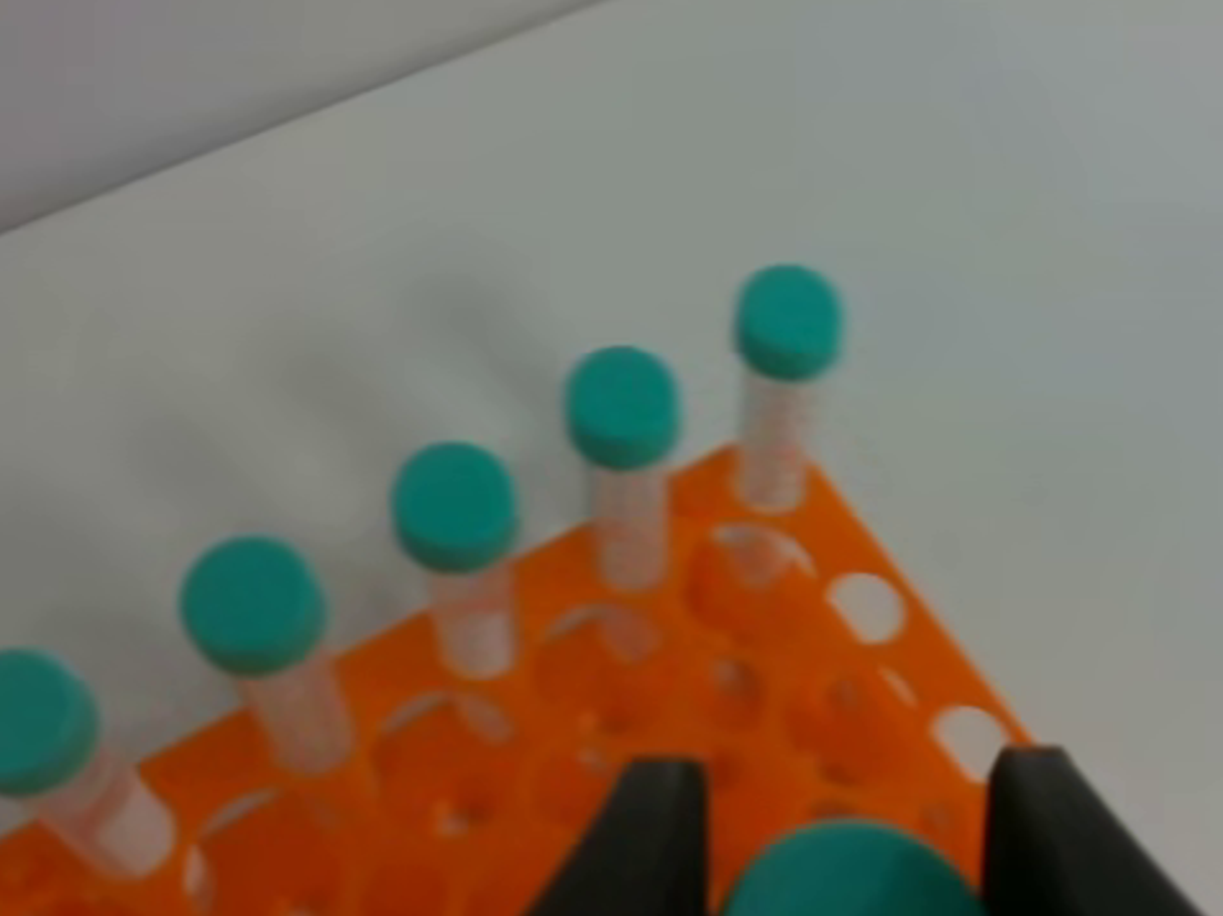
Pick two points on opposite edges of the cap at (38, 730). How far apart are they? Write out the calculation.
True size ≈ 2.0 cm
Opposite edges: (38, 653), (38, 791)
Apparent size = 791 - 653 = 138 px
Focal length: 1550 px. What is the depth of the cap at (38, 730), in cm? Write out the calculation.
Depth = focal length · true size / apparent size = 1550 · 2.0 / 138 = 22.5 cm
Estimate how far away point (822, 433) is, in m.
0.398
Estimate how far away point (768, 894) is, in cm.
10.8
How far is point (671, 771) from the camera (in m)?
0.116
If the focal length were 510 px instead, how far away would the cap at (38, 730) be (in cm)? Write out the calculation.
Depth = focal length · true size / apparent size = 510 · 2.0 / 138 = 7.4 cm
